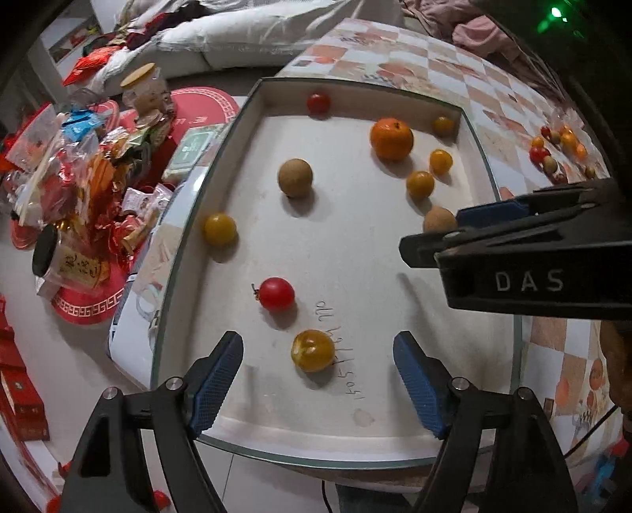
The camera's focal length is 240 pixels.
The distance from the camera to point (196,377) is 7 cm.
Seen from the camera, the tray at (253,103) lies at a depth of 18 cm.
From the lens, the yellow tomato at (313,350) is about 12 cm away.
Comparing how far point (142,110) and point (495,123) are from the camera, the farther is point (142,110).
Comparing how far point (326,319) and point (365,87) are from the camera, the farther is point (365,87).
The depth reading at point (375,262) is 15 cm.
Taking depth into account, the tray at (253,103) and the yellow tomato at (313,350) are 21 cm apart.
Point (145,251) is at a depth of 17 cm.
